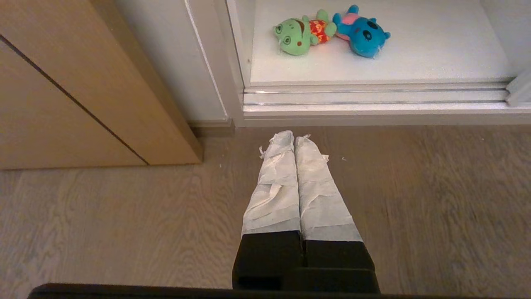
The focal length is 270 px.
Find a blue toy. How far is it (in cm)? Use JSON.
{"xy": [360, 30], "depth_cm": 77.4}
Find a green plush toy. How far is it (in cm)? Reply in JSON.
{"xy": [303, 32], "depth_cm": 79.4}
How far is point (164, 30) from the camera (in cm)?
50.2
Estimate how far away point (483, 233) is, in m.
0.674
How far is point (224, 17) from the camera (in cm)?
55.8
